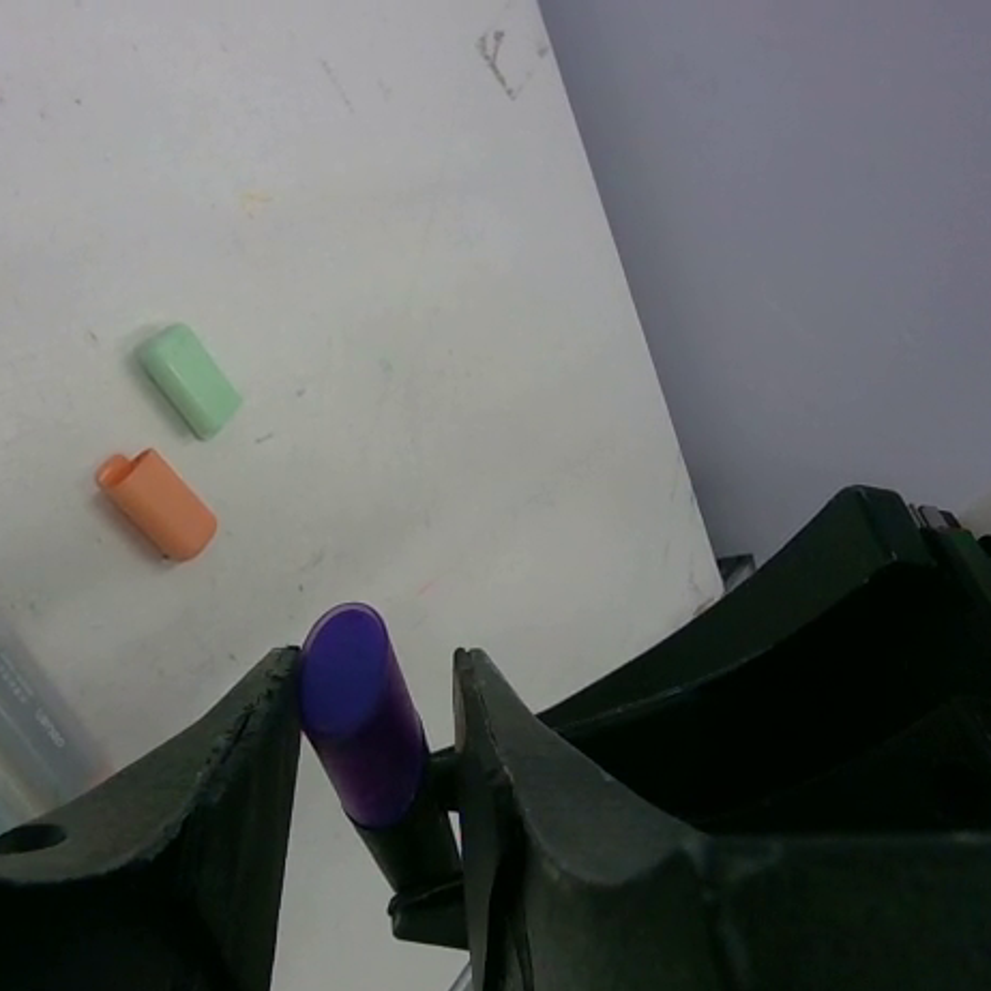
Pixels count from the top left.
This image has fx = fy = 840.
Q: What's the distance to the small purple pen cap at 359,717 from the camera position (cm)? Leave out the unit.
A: 12.9
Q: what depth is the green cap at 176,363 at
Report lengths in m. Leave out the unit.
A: 0.313
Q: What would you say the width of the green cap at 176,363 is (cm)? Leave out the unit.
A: 2.2
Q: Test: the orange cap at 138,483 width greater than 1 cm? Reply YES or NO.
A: YES
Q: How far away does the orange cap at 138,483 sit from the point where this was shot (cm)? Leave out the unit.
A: 29.5
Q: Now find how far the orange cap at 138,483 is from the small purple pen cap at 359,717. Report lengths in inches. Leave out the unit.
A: 7.7
